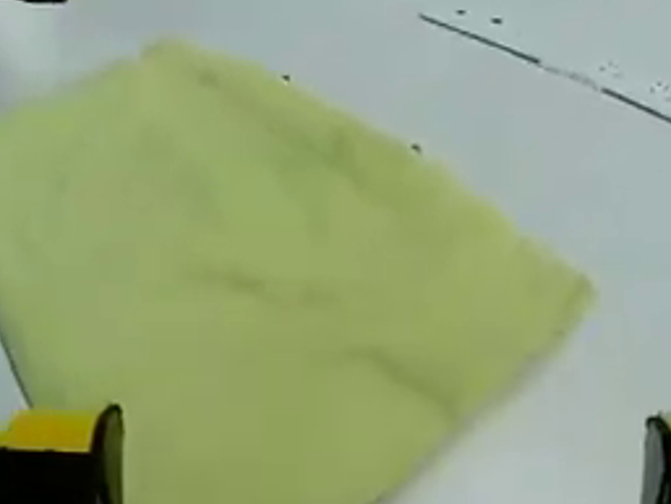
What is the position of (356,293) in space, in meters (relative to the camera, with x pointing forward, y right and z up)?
(0.224, 0.008, -0.017)

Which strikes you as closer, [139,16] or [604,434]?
[604,434]

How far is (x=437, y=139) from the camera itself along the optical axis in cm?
30.8

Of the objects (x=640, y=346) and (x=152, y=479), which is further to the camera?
(x=640, y=346)

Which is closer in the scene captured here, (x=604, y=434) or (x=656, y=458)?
(x=656, y=458)

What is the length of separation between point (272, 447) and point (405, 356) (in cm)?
5.8

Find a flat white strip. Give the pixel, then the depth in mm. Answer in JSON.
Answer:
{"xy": [593, 79], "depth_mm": 354}

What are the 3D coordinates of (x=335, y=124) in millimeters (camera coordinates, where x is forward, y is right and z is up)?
(316, 0, 74)

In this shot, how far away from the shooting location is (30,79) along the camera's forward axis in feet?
1.286

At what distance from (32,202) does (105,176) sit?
46 mm

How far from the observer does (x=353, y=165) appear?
28.6cm

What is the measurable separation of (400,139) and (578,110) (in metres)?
0.125

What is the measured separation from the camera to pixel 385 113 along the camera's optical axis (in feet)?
1.081

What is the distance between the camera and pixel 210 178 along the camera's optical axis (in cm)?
28.3

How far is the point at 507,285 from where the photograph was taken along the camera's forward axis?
22.0cm

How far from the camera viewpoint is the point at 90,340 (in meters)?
0.213

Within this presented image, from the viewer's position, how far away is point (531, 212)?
0.855 feet

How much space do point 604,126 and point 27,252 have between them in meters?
0.341
